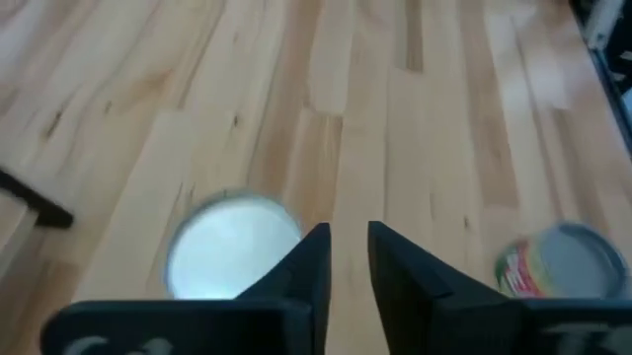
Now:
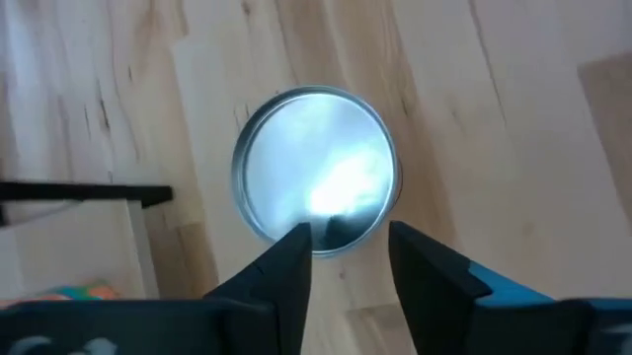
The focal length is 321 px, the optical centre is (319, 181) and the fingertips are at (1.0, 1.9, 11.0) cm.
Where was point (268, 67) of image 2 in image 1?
[230, 167]
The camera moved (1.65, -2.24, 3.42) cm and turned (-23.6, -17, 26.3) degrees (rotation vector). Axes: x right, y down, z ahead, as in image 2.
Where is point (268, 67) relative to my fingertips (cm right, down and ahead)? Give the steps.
Match in image 1: (230, 167)
Lens distortion: small
With the camera's turn undone = (230, 167) rotated by (23.6, 17, -26.3) degrees = (294, 54)
Parallax in x = 294 - 268 = 26 px
Pixels from centre = 294 - 319 = -25 px
Depth = (focal length * move right - pixels from centre * move ahead) / parallax = (321 * 1.65 - (-25) * 3.42) / 26 = (529.65 - (-85.5)) / 26 = 615.15 / 26 = 23.7 cm
Right of the camera = (x - centre x) * depth / focal length = (268 - 319) * 23.7 / 321 = -3.8 cm
Down from the camera = (y - centre y) * depth / focal length = (67 - 181) * 23.7 / 321 = -8.4 cm
From the fingertips = (right, down, depth) - fingertips = (-3.8, -8.4, 23.7) - (1.0, 1.9, 11.0) = (-4.8, -10.3, 12.7) cm
Between the fingers? no
